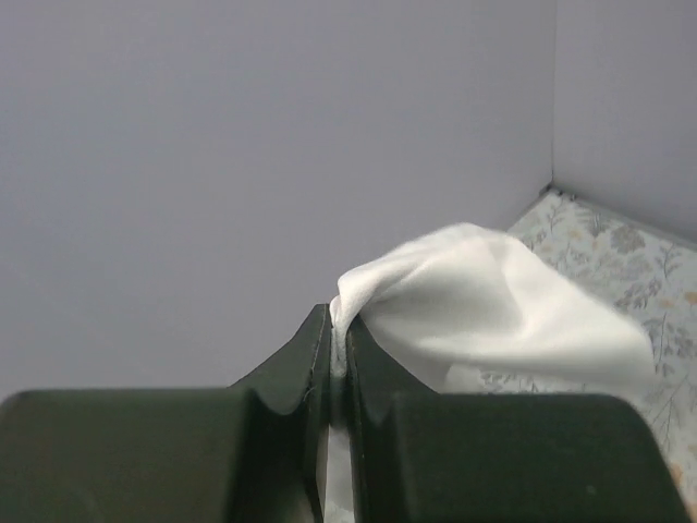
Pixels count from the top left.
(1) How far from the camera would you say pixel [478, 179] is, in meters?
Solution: ~0.762 m.
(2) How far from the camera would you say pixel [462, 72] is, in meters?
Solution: ~0.626 m.
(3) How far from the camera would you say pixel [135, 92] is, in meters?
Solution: ~0.414 m.
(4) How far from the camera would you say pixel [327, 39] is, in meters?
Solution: ~0.493 m.
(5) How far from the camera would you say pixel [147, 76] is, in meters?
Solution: ~0.413 m.
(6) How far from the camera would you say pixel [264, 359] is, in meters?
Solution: ~0.686 m.
